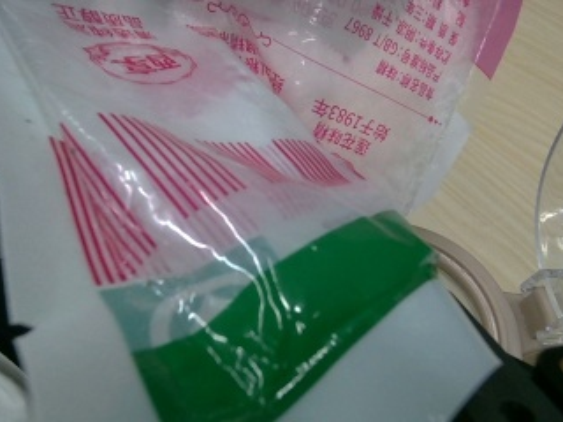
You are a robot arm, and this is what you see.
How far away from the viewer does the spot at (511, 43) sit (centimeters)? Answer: ~34.0 centimeters
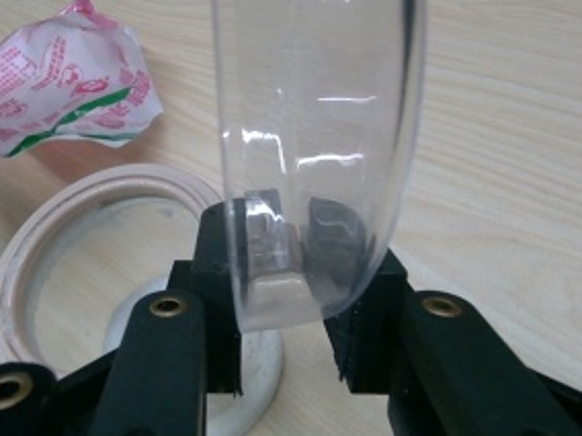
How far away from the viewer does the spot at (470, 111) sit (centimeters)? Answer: ~26.2 centimeters
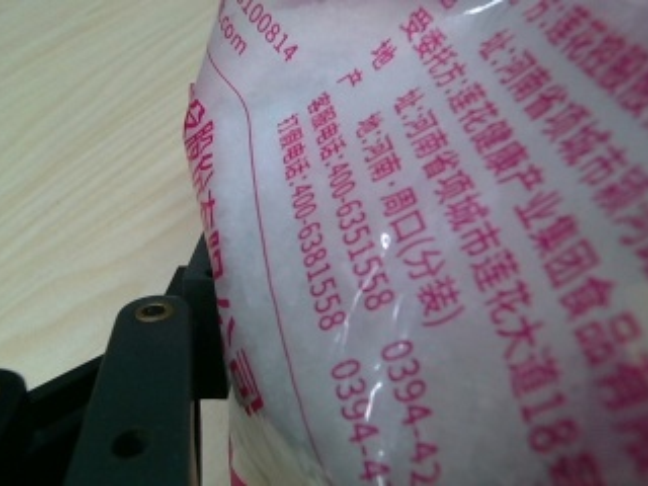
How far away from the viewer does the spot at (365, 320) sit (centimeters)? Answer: ~6.7 centimeters
